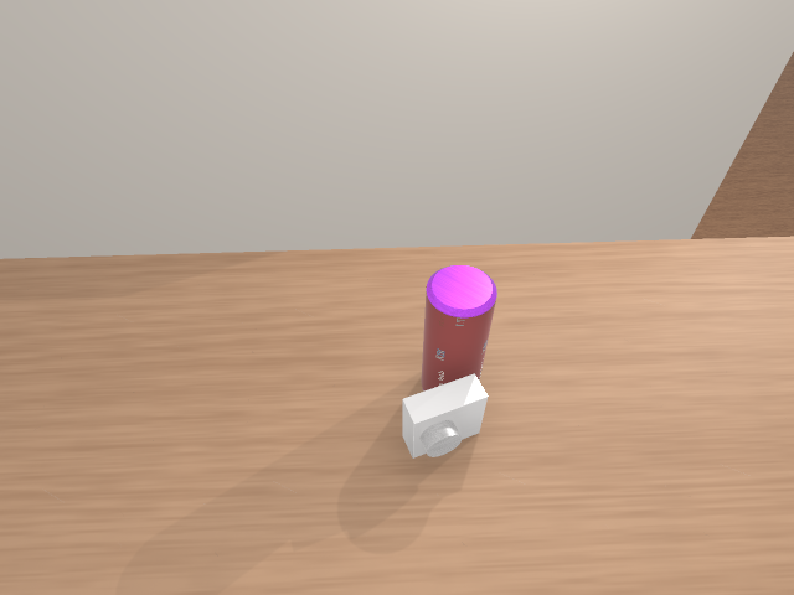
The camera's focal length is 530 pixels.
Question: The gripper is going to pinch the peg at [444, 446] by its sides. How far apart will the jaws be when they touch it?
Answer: 1.2 inches

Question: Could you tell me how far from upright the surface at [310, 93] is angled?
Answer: 0 deg

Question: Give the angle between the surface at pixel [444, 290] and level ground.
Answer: 0 deg

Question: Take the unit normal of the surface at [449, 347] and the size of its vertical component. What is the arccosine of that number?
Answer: 90 deg

